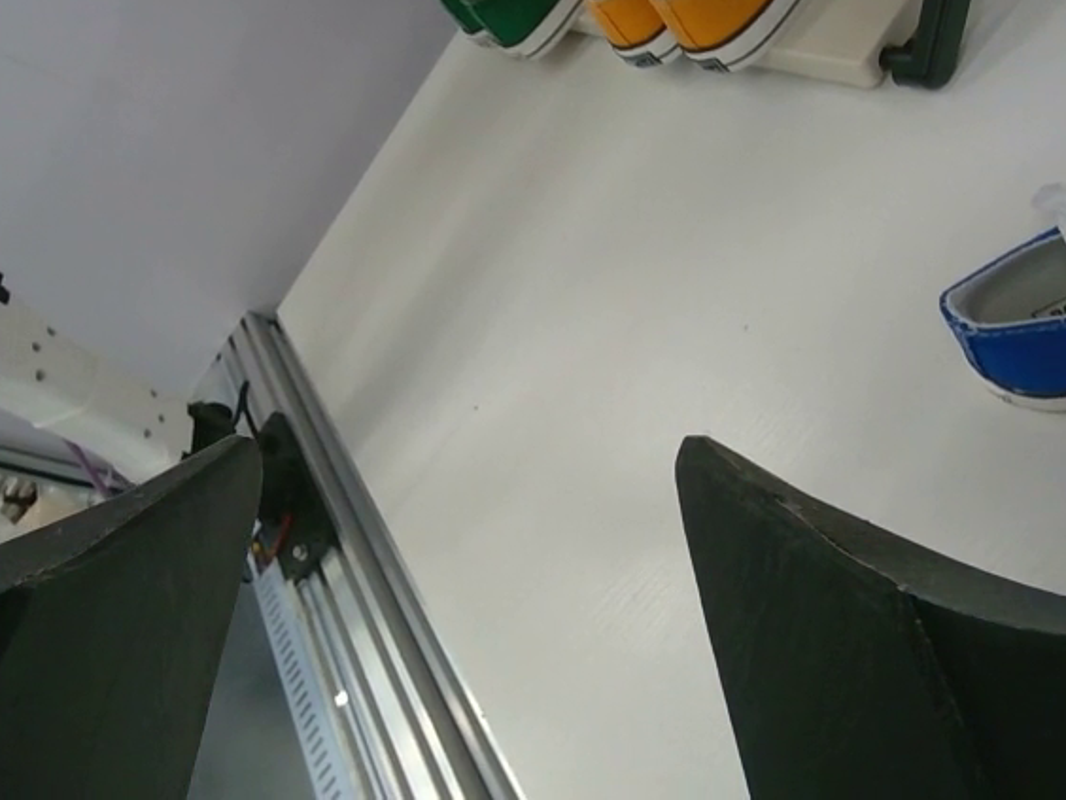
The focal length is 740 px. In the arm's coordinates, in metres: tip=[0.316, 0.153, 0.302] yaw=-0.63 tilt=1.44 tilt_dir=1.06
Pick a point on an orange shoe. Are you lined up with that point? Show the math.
Orange shoe: at (726, 6)
Going straight down, the gripper lands at: (892, 631)
Offset right in the image ≈ 0.019 m, after correcting for the viewing angle (in raw pixels, the point is left of the landing spot)
Offset up in the image ≈ 0.347 m
Image right, in the arm's axes = (cos(yaw), sin(yaw)) = (cos(-0.63), sin(-0.63)) = (0.808, -0.589)
Image up, in the arm's axes = (-sin(yaw), cos(yaw)) = (0.589, 0.808)
Move = offset right · image right + offset up · image up = 0.019 · (0.808, -0.589) + 0.347 · (0.589, 0.808) = (0.220, 0.269) m
Goal = tip + move = (0.316, 0.153) + (0.220, 0.269) = (0.536, 0.422) m
Length of the move = √(0.220² + 0.269²) = 0.348 m
Lined up (within 0.02 m)? 0.348 ≥ 0.02, so no
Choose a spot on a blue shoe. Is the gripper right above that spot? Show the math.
Blue shoe: at (1017, 316)
Going straight down, the gripper lands at: (892, 631)
Offset right in the image ≈ 0.092 m
Offset up in the image ≈ 0.102 m
Image right, in the arm's axes = (cos(yaw), sin(yaw)) = (cos(-0.63), sin(-0.63)) = (0.808, -0.589)
Image up, in the arm's axes = (-sin(yaw), cos(yaw)) = (0.589, 0.808)
Move = offset right · image right + offset up · image up = 0.092 · (0.808, -0.589) + 0.102 · (0.589, 0.808) = (0.134, 0.028) m
Goal = tip + move = (0.316, 0.153) + (0.134, 0.028) = (0.450, 0.181) m
Length of the move = √(0.134² + 0.028²) = 0.137 m
Lined up (within 0.02 m)? 0.137 ≥ 0.02, so no
